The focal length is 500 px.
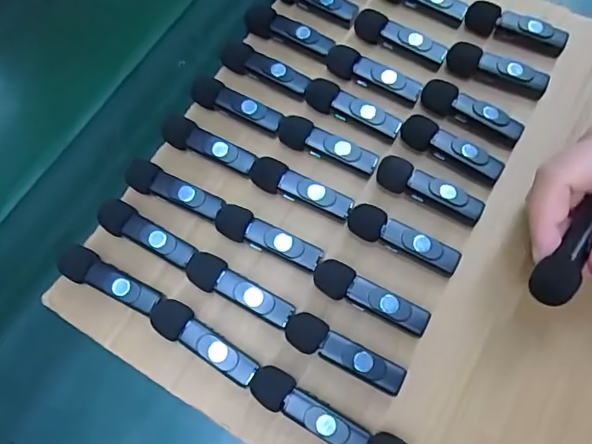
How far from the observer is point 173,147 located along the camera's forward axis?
31.9 centimetres

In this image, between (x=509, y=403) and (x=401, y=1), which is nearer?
(x=509, y=403)

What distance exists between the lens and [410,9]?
35.5 centimetres

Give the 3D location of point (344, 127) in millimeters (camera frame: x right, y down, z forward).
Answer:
(31, -61, 324)

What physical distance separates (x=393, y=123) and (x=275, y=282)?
0.402 feet

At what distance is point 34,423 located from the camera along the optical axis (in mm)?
270

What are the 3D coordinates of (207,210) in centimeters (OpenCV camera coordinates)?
(-5.2, -0.7, 29.7)

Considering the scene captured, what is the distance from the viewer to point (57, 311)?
0.290 m

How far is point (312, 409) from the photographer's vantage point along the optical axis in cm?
25.1

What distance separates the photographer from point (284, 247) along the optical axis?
0.283 meters

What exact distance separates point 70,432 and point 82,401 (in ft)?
0.053

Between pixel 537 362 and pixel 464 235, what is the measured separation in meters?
0.080

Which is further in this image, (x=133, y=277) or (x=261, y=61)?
(x=261, y=61)

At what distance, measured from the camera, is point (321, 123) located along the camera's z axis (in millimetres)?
329

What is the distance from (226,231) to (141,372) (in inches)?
3.56

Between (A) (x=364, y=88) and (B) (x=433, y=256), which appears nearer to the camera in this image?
(B) (x=433, y=256)

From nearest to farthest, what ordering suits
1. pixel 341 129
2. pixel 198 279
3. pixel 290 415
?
pixel 290 415
pixel 198 279
pixel 341 129

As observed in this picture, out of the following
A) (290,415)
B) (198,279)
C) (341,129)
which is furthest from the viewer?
(341,129)

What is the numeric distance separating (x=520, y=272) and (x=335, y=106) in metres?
0.148

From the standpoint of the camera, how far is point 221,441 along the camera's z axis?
26.3cm

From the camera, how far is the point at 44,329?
28.7 cm

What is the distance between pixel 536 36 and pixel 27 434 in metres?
0.388

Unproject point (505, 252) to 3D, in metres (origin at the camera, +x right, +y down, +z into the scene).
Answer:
(0.121, 0.018, 0.288)
